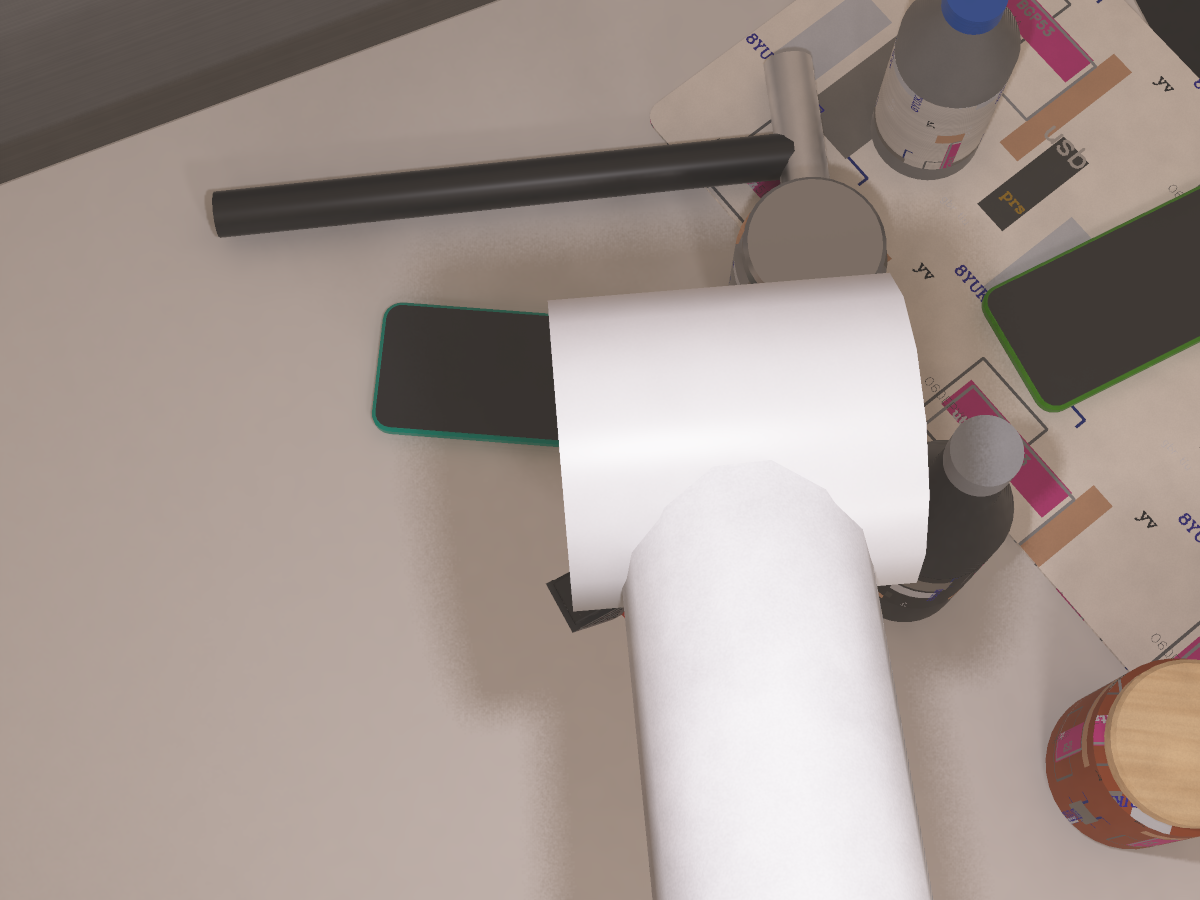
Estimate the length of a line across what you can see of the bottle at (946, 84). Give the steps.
Actual span ≈ 5.9 cm
Edges: (887, 66), (998, 101)
Span in the image = √((998 - 887)² + (101 - 66)²) = 116 px
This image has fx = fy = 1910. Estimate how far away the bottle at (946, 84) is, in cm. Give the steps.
Depth = focal length × actual span / span in the image = 1910 × 5.9 / 116 = 97.1 cm
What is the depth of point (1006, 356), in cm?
102.1
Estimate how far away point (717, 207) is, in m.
1.047
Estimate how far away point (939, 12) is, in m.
0.926
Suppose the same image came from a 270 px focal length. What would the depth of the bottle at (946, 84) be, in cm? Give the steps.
Depth = focal length × actual span / span in the image = 270 × 5.9 / 116 = 13.7 cm
